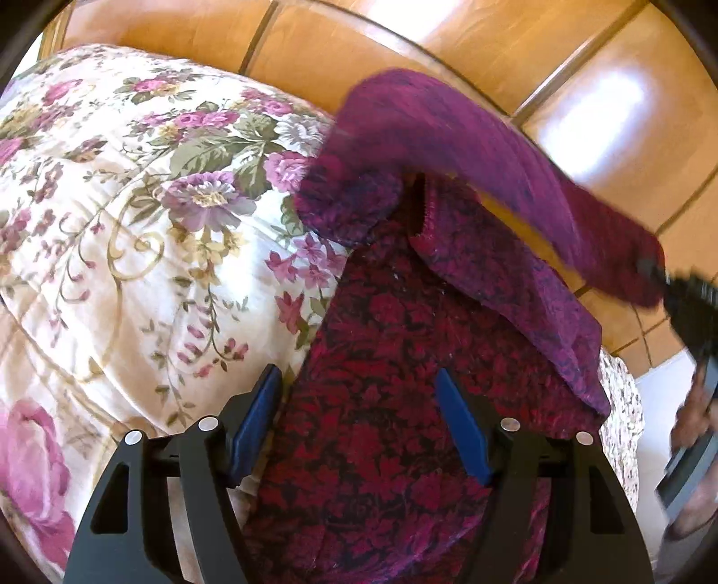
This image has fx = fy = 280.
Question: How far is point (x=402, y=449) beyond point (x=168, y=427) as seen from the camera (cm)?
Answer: about 2.8 cm

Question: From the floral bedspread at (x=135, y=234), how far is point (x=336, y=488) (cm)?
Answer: about 15.3 cm

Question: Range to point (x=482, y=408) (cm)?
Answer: about 8.2 cm

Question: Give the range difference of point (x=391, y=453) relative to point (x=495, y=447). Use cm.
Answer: about 3.7 cm

